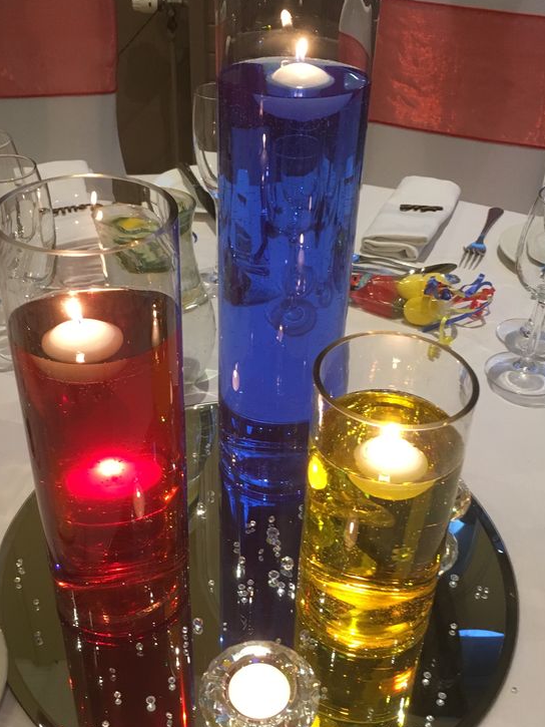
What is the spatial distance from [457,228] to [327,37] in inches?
21.5

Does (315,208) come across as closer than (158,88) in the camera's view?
Yes

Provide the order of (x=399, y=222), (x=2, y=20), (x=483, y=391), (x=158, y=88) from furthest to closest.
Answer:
(x=158, y=88)
(x=2, y=20)
(x=399, y=222)
(x=483, y=391)

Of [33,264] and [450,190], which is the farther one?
[450,190]

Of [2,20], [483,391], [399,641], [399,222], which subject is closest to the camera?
[399,641]

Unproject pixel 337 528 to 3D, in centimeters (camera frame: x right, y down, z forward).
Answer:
(4, 11, 51)

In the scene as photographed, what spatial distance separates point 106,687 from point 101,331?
24 centimetres

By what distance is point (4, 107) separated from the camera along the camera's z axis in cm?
155

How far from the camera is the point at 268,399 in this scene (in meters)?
0.64

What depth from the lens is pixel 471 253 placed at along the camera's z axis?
1.04 metres

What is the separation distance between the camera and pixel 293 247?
585 millimetres

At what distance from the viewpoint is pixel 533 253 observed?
2.67 feet

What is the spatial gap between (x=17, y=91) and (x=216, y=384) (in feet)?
3.36

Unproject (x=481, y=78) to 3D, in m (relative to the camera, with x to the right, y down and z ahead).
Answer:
(0.39, -0.54, 1.51)

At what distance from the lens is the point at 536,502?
2.22ft

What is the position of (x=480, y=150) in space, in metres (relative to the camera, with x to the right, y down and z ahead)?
(0.40, -0.41, 1.54)

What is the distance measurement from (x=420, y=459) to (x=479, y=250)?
23.9 inches

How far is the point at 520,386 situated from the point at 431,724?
1.34ft

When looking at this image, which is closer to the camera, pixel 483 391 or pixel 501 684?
pixel 501 684

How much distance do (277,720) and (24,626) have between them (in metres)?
0.20

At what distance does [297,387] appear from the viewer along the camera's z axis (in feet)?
2.09

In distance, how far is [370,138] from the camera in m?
1.58

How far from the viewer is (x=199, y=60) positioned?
232 centimetres
